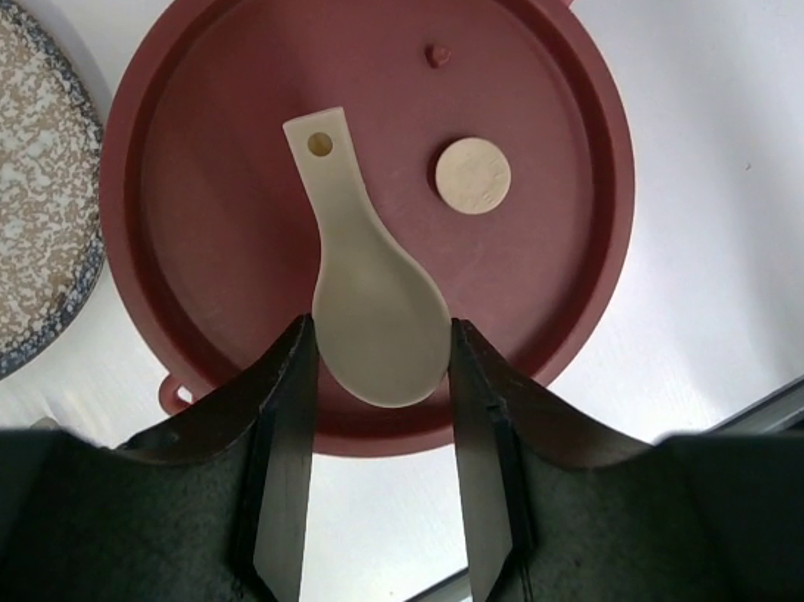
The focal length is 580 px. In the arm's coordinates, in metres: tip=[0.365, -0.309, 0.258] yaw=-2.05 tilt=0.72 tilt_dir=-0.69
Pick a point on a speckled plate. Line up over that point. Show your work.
Speckled plate: at (13, 245)
Spot straight below the gripper: (387, 325)
Error right in the picture: about -0.193 m
Error up in the picture: about -0.012 m (measured in the arm's xy plane; from this camera angle, the point appears above the landing spot)
Picture right, in the arm's axes = (cos(yaw), sin(yaw)) = (cos(-2.05), sin(-2.05)) = (-0.461, -0.887)
Picture up, in the arm's axes = (-sin(yaw), cos(yaw)) = (0.887, -0.461)
Move = error right * picture right + error up * picture up = -0.193 * (-0.461, -0.887) + (-0.012) * (0.887, -0.461) = (0.078, 0.177) m
Target = tip + move = (0.365, -0.309) + (0.078, 0.177) = (0.443, -0.132) m
Length of the move = sqrt(0.078^2 + 0.177^2) = 0.193 m
Lined up before the move (within 0.02 m)? 0.193 >= 0.02, so no
